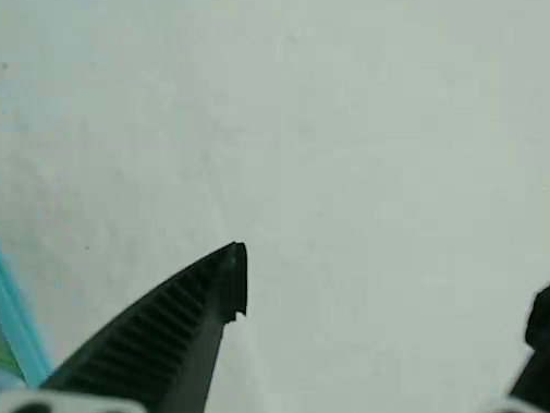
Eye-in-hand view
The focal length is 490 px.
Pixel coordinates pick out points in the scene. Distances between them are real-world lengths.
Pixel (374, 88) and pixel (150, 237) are 18.8 centimeters apart.
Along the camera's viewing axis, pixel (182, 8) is 34.7 centimeters out.
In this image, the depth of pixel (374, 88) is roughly 35.6 centimeters.
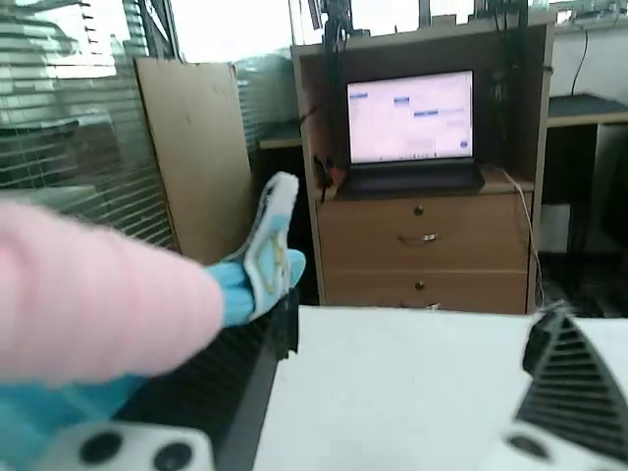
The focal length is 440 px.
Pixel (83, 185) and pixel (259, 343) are 85.9 centimeters apart.
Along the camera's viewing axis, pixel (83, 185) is 84.9 centimeters out.
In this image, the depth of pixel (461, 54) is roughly 102.9 centimeters.
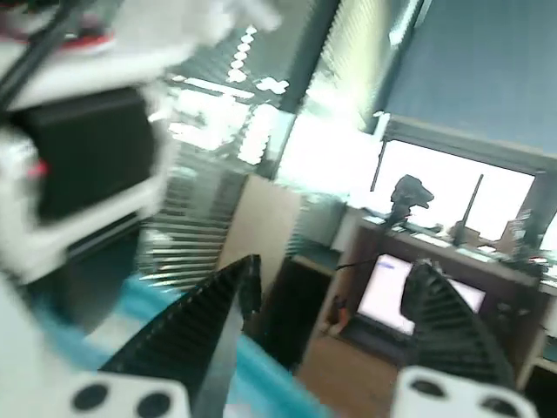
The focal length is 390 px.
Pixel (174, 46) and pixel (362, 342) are 109.6 centimeters apart.
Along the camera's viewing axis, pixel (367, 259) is 121.3 centimeters out.
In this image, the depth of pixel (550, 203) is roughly 177.8 centimeters.
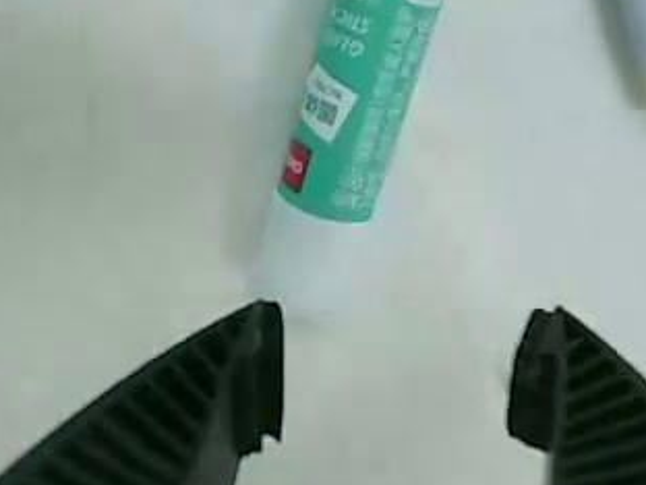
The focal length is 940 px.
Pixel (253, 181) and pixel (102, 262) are 3.8 centimeters apart.
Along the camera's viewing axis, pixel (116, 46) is 18.2 centimeters out.
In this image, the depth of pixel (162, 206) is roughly 19.5 centimeters.
